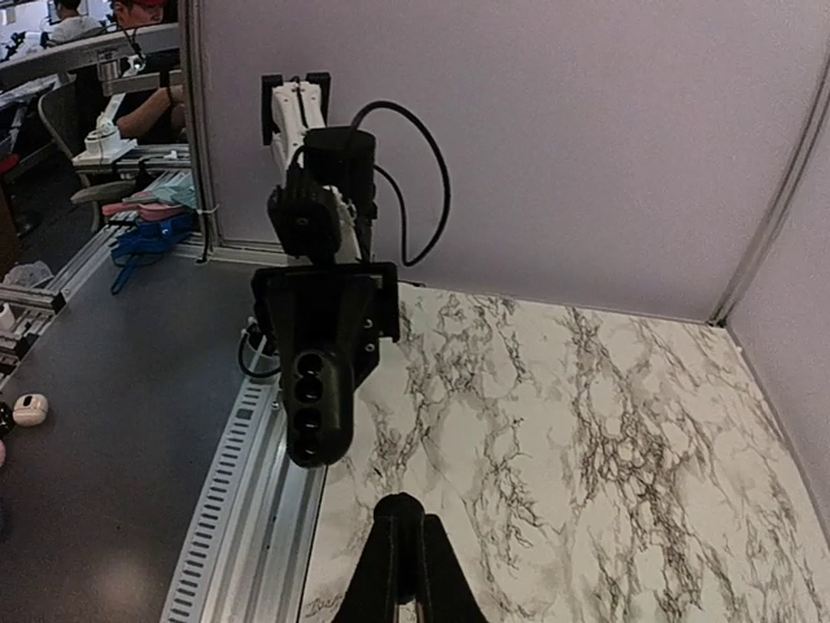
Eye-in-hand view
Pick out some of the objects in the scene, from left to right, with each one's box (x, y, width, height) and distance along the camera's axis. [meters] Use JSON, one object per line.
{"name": "clear plastic bag", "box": [3, 261, 50, 27], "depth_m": 1.810}
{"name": "black office chair", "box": [39, 80, 96, 151], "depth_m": 1.147}
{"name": "pink cloth", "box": [102, 202, 85, 20], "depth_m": 0.785}
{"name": "perforated metal rail", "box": [161, 380, 165, 243], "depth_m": 0.382}

